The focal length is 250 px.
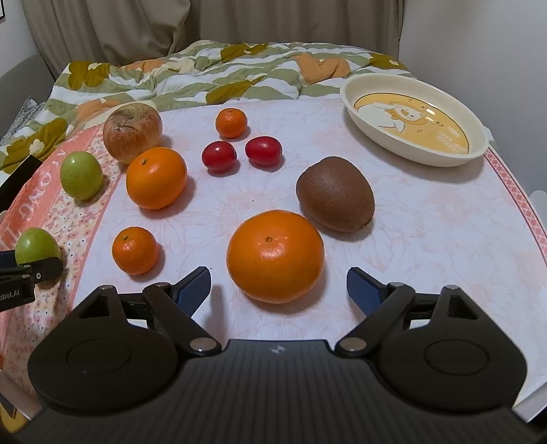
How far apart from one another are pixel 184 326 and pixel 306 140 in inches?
9.47

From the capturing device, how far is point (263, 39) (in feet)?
3.921

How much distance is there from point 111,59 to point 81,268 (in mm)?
1462

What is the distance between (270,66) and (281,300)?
911 mm

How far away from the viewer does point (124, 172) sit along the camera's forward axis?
256mm

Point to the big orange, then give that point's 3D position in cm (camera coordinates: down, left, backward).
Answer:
(275, 256), at (2.5, 0.1, -13.5)

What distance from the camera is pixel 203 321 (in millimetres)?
155

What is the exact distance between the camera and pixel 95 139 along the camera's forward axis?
0.313 metres

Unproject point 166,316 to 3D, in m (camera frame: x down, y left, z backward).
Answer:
(0.033, 0.034, -0.070)

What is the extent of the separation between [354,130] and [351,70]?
714 mm

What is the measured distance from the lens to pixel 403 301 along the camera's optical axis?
0.078 m

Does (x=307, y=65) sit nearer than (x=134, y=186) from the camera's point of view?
No

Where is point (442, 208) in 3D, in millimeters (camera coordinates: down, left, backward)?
(-2, -157, -205)

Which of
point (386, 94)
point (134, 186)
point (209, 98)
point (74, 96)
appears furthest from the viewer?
point (74, 96)

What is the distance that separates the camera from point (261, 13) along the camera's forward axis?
106.9 cm

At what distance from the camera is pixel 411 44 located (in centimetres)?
95.1

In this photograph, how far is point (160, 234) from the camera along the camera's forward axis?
20.1 centimetres

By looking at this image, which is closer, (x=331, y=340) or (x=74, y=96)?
(x=331, y=340)
